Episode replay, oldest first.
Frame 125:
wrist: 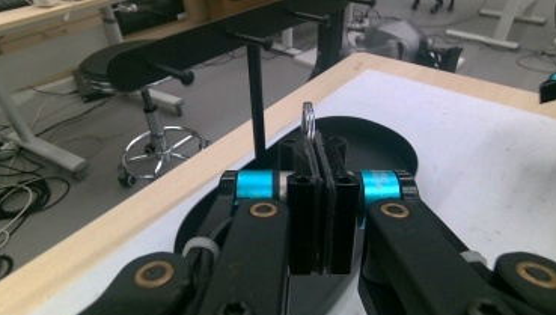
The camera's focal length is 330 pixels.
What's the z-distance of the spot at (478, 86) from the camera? It's roughly 22.7 inches from the lens.
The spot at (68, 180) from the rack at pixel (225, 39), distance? About 54.0 inches apart.
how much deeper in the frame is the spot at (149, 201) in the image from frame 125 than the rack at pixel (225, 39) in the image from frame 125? 5.3 inches more distance.
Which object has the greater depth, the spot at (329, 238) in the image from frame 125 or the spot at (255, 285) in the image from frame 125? The spot at (329, 238) in the image from frame 125 lies farther out.
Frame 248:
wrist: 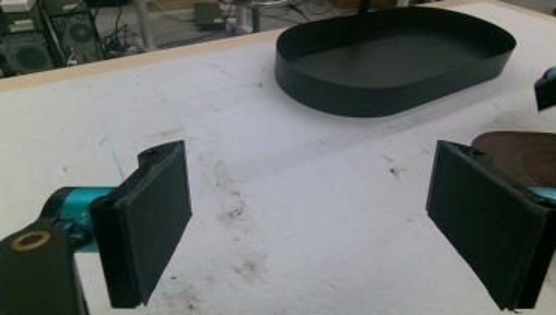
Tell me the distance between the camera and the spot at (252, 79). About 12.9 inches.
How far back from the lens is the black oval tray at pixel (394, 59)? It's roughly 14.8 inches from the lens.
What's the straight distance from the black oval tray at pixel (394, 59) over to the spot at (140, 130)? Around 11.3 inches, point to point.
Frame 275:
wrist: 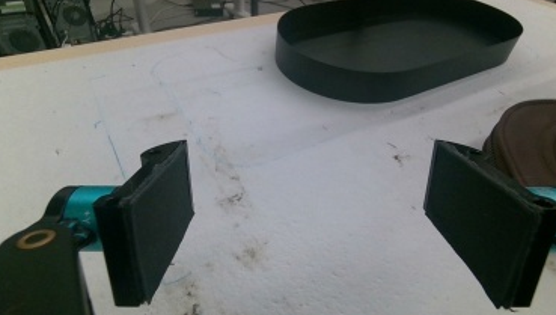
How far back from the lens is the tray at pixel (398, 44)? Roughly 14.6 inches.
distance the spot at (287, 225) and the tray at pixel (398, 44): The distance is about 11.2 inches.
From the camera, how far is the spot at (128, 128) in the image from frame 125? The depth is 63.3 inches.
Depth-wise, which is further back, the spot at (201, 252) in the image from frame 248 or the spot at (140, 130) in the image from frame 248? The spot at (140, 130) in the image from frame 248 is more distant.
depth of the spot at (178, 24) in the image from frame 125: It's about 99.2 inches away.
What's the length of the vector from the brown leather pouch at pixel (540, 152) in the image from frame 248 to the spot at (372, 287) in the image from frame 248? Roughly 6.0 inches.
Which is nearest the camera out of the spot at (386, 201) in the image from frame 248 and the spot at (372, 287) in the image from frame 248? The spot at (372, 287) in the image from frame 248 is nearer the lens.
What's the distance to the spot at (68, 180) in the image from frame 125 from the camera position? About 52.0 inches from the camera.
